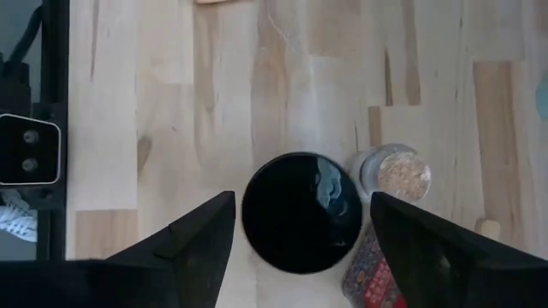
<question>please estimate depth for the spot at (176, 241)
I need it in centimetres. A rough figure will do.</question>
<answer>approximately 7 cm</answer>
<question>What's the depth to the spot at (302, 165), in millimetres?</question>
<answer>approximately 100 mm</answer>
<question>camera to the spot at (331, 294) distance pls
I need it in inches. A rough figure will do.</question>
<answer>approximately 8 in</answer>
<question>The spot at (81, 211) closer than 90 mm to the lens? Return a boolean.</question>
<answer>false</answer>
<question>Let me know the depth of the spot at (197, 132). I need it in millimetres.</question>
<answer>approximately 212 mm</answer>
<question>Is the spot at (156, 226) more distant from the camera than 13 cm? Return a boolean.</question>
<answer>true</answer>
